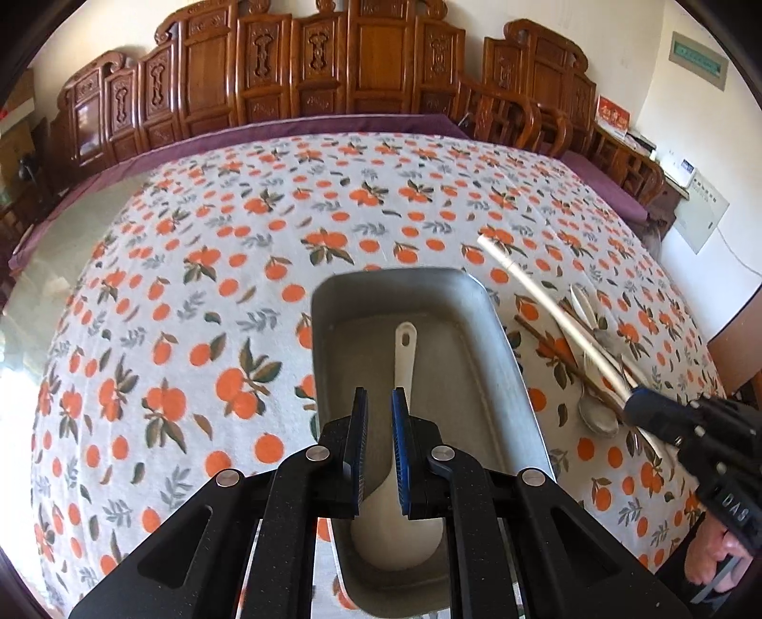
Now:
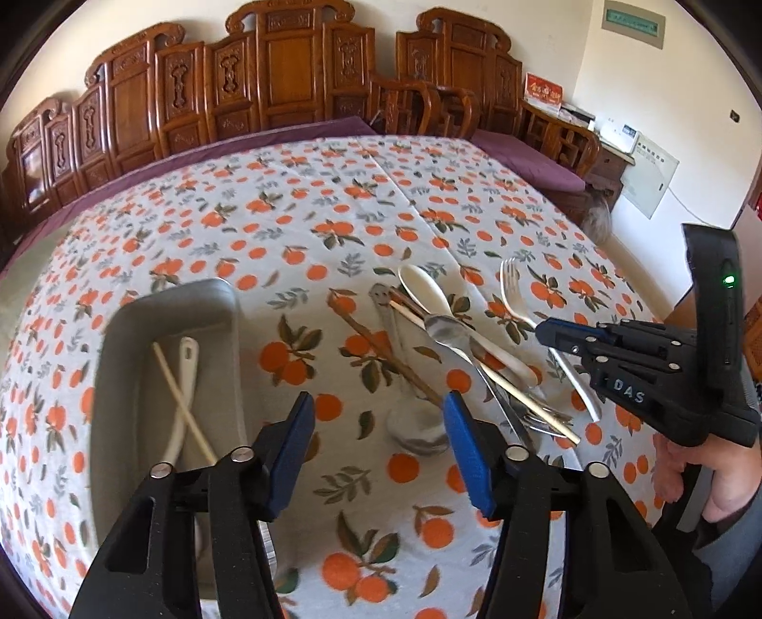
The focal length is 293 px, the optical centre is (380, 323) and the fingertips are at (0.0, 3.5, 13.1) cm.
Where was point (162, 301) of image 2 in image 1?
[375, 280]
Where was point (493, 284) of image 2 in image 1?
[617, 309]
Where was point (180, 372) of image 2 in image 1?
[394, 360]
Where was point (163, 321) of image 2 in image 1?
[367, 302]
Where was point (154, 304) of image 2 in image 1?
[365, 282]
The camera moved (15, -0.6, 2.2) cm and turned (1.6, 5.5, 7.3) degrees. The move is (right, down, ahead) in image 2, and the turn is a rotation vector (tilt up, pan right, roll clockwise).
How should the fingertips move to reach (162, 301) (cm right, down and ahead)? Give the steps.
Match in image 1: (375, 280)
Lens distortion: too large to triangulate
Estimated depth ≈ 18.4 cm
Right of the camera ≈ -17.2 cm
Down from the camera ≈ -1.8 cm
Offset = (right, down, depth) - fingertips = (-17.2, -1.8, 18.4) - (0.0, 3.5, 13.1) = (-17.2, -5.3, 5.3) cm
Between the fingers? no
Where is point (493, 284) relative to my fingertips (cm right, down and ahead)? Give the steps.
Match in image 1: (617, 309)
Lens distortion: too large to triangulate
Estimated depth ≈ 28.8 cm
Right of the camera ≈ 11.8 cm
Down from the camera ≈ -4.2 cm
Offset = (right, down, depth) - fingertips = (11.8, -4.2, 28.8) - (0.0, 3.5, 13.1) = (11.8, -7.7, 15.7) cm
Between the fingers? no
